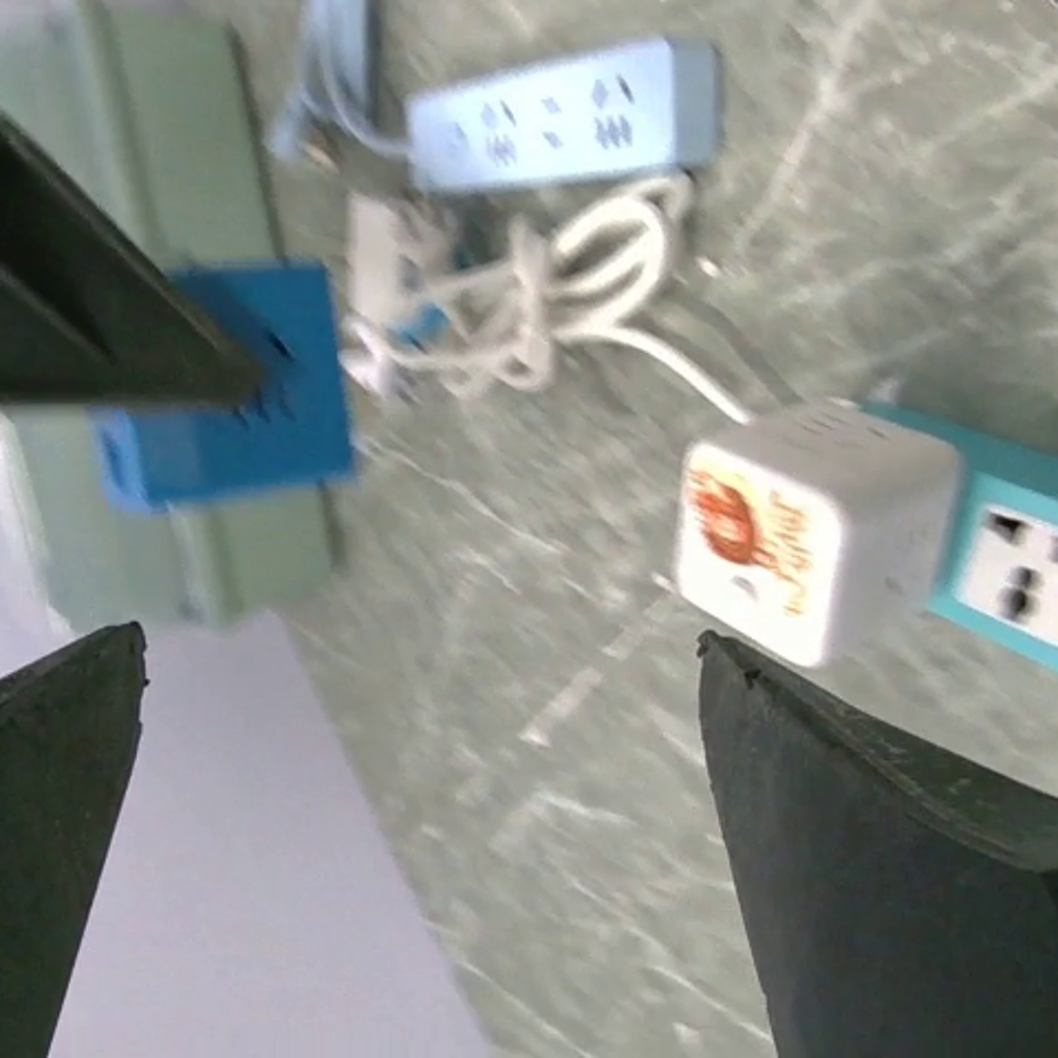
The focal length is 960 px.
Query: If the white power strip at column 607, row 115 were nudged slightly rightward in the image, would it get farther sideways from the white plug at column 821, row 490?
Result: no
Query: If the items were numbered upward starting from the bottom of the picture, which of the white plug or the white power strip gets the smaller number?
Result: the white plug
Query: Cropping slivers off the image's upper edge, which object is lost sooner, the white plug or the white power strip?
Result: the white power strip
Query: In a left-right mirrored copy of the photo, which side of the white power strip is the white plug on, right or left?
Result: left
